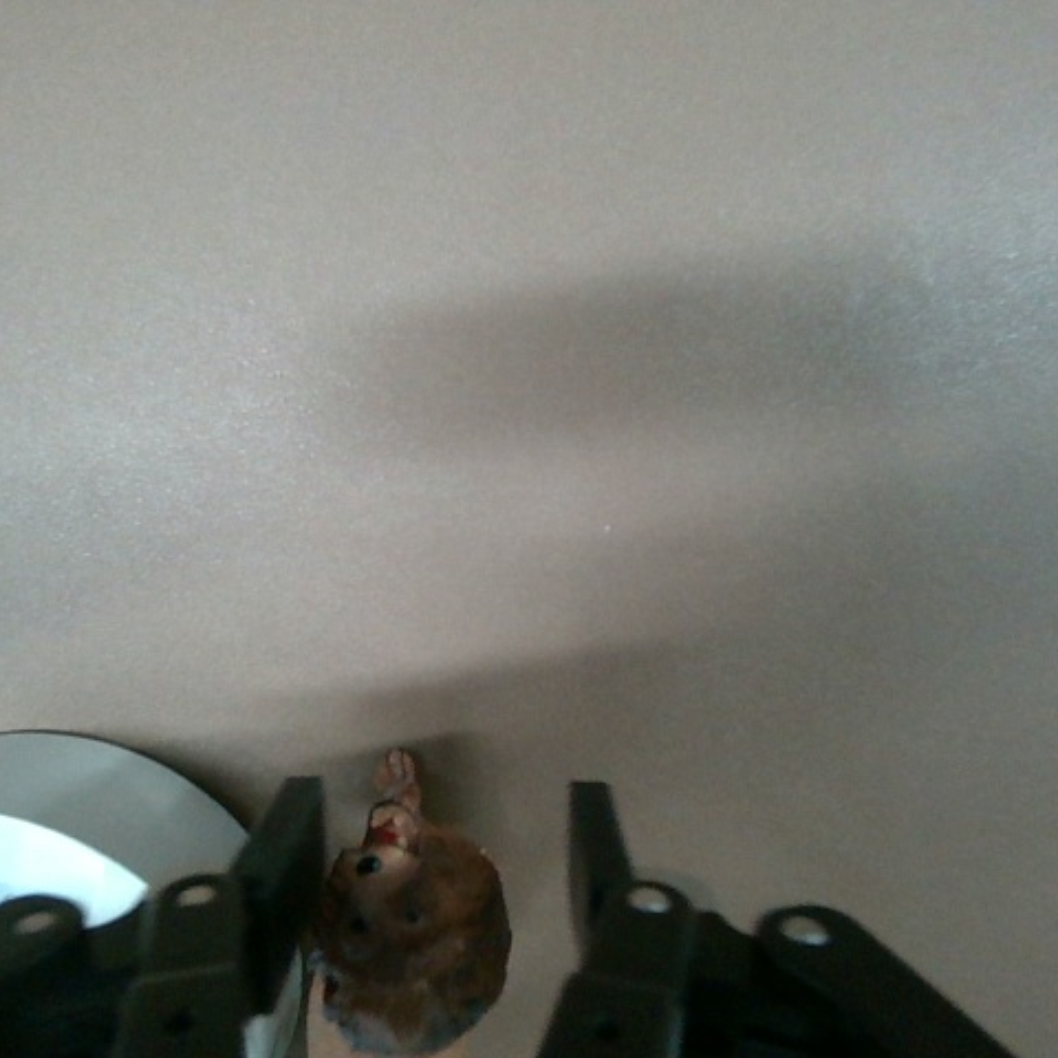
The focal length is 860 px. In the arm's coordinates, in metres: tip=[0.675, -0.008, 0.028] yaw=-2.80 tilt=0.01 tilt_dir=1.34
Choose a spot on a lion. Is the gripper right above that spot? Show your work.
Lion: at (417, 940)
Going straight down, the gripper lands at: (444, 861)
Error right in the picture ~ -0.003 m
Error up in the picture ~ 0.001 m
Picture right, in the arm's axes = (cos(yaw), sin(yaw)) = (cos(-2.80), sin(-2.80)) = (-0.942, -0.335)
Picture up, in the arm's axes = (-sin(yaw), cos(yaw)) = (0.335, -0.942)
Move = error right * picture right + error up * picture up = -0.003 * (-0.942, -0.335) + 0.001 * (0.335, -0.942) = (0.003, 0.000) m
New position = tip + move = (0.675, -0.008) + (0.003, 0.000) = (0.678, -0.008) m
Length of the move = sqrt(0.003**2 + 0.000**2) = 0.003 m
Lined up (within 0.02 m)? 0.003 < 0.02, so yes
